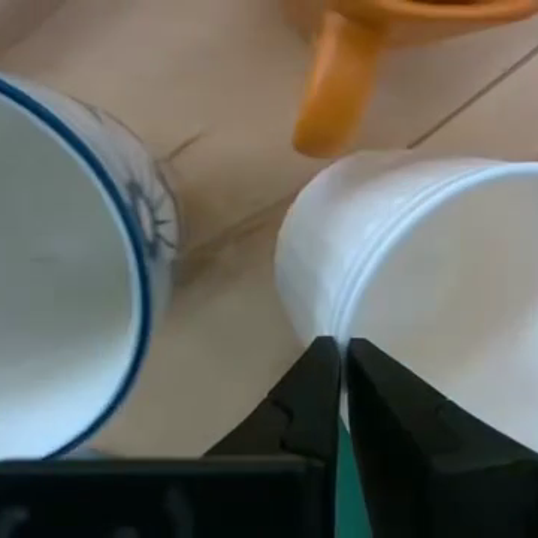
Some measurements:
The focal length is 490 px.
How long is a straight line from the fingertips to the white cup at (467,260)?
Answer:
That's about 0.082 meters.
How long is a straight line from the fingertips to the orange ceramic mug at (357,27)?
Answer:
That's about 0.071 meters.
